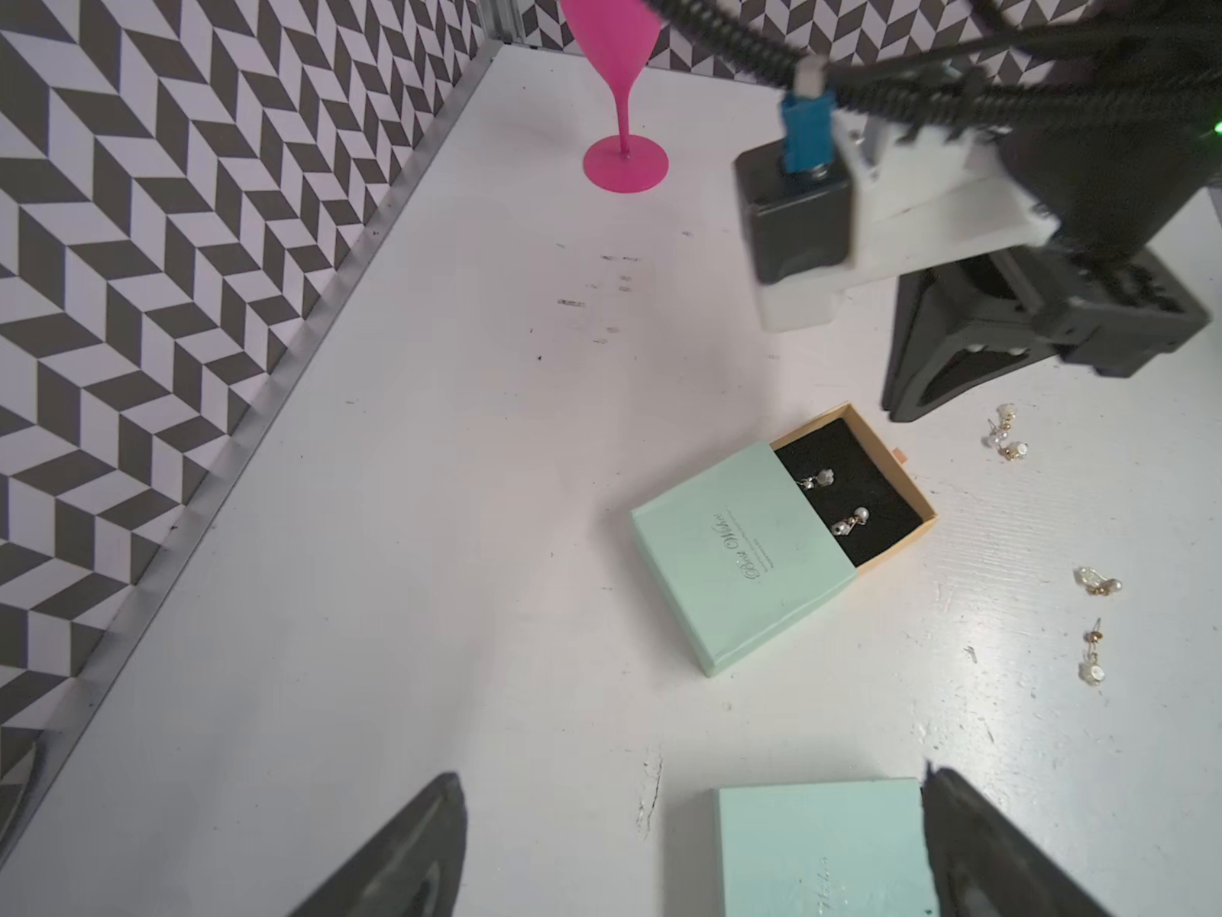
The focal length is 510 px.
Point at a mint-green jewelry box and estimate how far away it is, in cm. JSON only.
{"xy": [742, 552], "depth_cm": 28.2}
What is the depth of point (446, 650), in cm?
28.0
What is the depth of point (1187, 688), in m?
0.280
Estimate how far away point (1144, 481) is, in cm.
33.2
